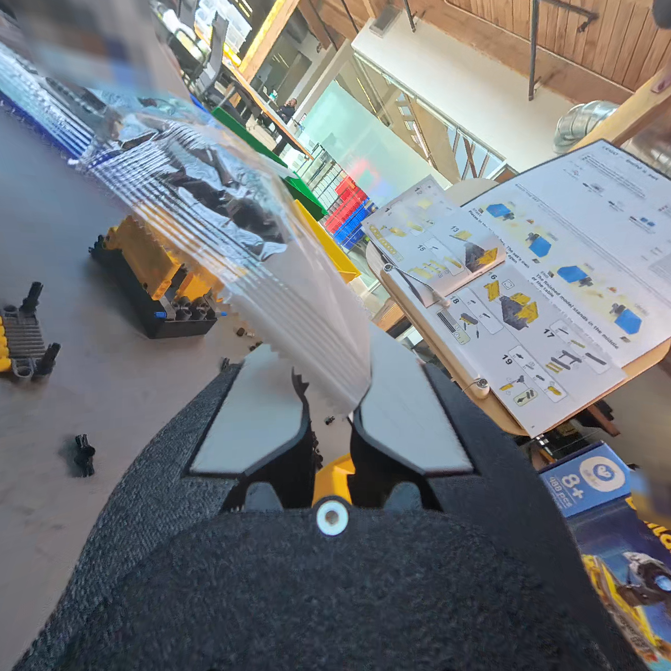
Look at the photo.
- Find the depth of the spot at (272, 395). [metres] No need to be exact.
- Looks like 0.08 metres.
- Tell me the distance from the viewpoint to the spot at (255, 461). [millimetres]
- Maybe 65 millimetres.
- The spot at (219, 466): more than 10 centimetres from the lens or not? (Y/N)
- N.
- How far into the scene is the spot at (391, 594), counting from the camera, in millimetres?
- 43 millimetres, roughly.
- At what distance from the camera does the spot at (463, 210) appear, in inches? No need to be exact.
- 16 inches or so.
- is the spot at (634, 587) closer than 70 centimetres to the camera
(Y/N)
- Y.
